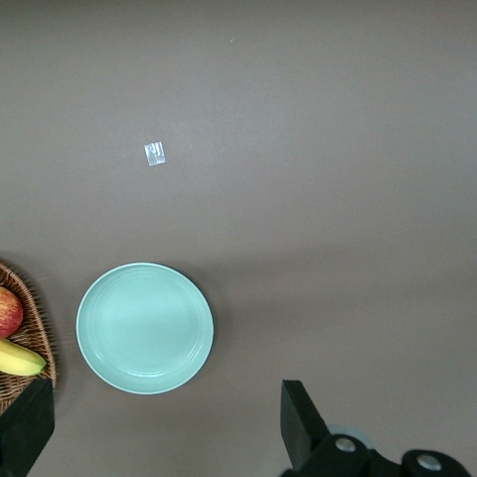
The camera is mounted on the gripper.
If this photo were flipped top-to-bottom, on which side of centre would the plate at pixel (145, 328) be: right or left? Left.
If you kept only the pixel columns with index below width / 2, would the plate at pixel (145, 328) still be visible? Yes.
